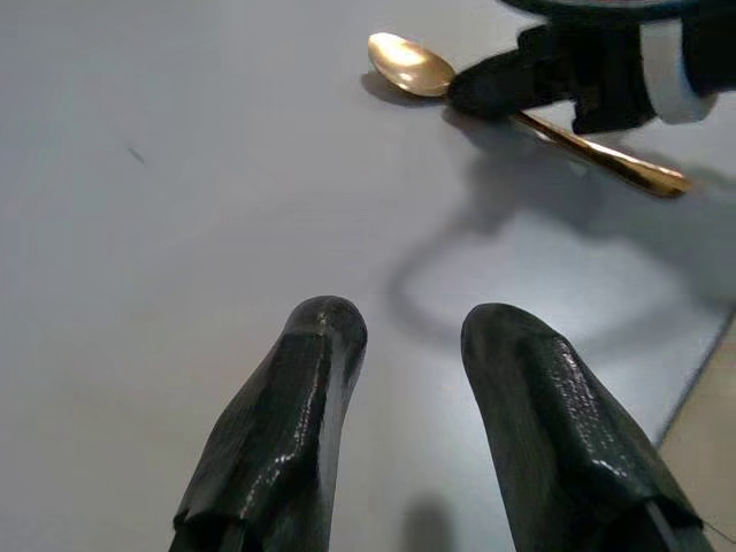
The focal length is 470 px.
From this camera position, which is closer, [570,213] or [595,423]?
[595,423]

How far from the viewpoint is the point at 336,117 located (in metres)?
0.27

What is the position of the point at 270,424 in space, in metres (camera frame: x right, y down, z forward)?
(-0.013, 0.020, 0.061)

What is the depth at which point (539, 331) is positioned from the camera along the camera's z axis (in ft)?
0.25

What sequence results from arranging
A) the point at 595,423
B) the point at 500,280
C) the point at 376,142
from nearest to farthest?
the point at 595,423 < the point at 500,280 < the point at 376,142

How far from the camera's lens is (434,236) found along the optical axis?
0.679 ft

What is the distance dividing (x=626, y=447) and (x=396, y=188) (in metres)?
0.18

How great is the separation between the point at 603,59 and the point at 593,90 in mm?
12

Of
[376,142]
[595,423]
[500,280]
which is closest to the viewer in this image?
[595,423]

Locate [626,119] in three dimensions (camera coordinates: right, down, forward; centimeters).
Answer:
(10.5, -6.5, 19.2)

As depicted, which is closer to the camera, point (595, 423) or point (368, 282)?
point (595, 423)

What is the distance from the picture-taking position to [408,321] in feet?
0.58

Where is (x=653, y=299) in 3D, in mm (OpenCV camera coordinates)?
(108, 9, 178)

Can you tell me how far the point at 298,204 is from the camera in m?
0.23

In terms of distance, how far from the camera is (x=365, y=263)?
7.83 inches

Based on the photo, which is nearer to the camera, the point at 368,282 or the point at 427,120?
the point at 368,282

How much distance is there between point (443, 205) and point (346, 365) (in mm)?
147

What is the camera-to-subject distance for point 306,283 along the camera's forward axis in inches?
7.61

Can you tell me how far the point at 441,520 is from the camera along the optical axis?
0.428ft

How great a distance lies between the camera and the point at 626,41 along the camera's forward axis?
175mm

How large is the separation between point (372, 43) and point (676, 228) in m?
0.19

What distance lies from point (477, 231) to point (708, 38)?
4.06 inches
